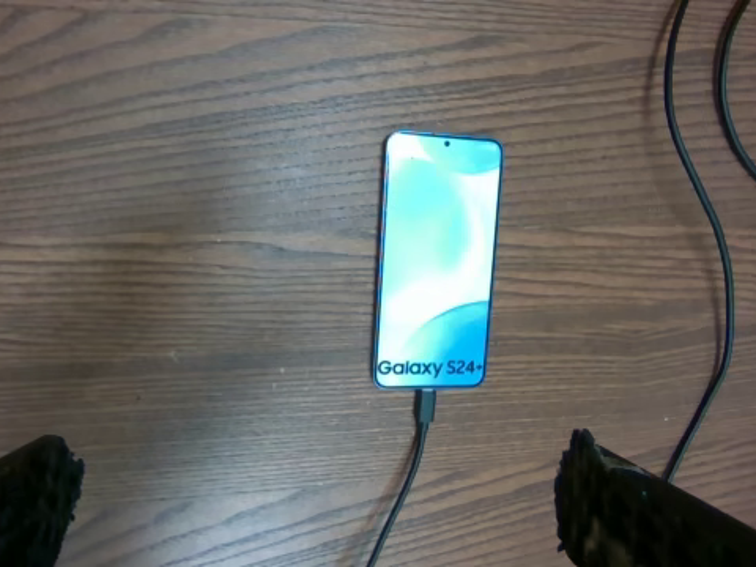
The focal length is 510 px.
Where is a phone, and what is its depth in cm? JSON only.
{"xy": [443, 166], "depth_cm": 31.1}
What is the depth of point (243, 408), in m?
0.315
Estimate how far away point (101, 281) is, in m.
0.290
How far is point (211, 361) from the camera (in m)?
0.307
